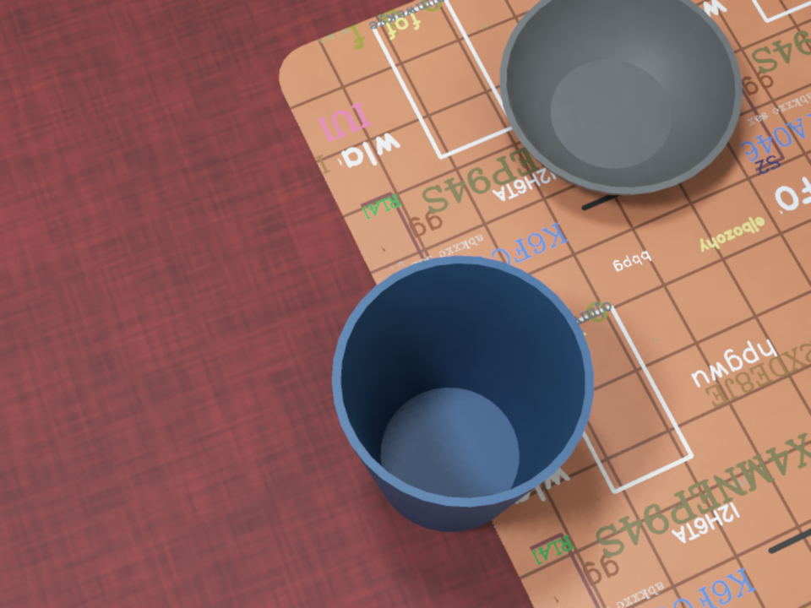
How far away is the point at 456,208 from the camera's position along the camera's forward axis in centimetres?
65.6

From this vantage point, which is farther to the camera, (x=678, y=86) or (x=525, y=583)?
(x=678, y=86)

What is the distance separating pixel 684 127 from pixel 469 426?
0.165 meters

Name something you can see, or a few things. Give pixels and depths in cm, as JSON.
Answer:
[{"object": "bowl", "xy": [621, 91], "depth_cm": 67.2}]

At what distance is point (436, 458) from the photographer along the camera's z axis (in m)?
0.615

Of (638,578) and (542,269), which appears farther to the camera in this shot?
(542,269)

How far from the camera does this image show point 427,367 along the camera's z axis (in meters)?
0.603

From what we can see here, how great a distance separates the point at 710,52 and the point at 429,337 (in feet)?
0.623

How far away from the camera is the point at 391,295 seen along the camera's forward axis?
1.743 ft

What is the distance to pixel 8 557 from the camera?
604 mm

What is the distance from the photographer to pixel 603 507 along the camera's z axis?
61.3 centimetres

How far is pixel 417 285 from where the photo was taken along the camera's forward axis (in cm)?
53.7

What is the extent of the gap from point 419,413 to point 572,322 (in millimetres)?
119

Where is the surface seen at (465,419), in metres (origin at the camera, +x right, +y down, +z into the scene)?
(0.024, 0.047, 0.620)

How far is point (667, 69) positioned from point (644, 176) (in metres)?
0.055

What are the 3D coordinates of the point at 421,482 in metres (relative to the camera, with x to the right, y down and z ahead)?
(0.006, 0.072, 0.611)

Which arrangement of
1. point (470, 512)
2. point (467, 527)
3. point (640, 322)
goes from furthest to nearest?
point (640, 322) > point (467, 527) > point (470, 512)

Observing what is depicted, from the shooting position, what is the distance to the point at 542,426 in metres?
0.575
